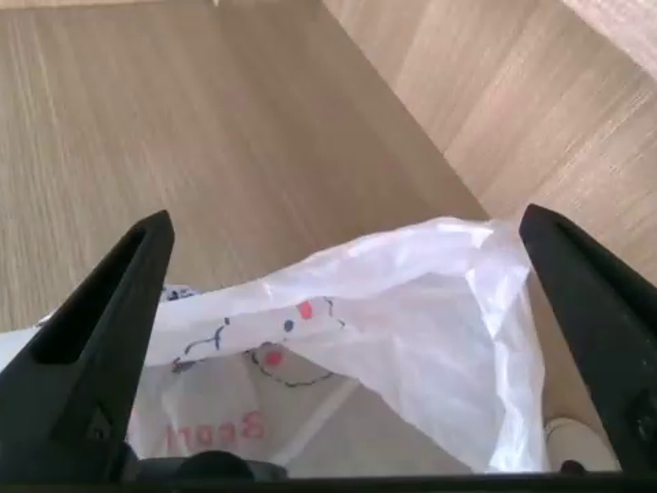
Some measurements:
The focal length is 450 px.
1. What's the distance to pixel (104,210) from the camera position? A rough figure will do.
36 cm
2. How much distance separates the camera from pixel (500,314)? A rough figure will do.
21 cm
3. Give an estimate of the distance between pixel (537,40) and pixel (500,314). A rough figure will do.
27 cm
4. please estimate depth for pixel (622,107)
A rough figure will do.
33 cm
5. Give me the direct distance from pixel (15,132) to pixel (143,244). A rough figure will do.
38 cm
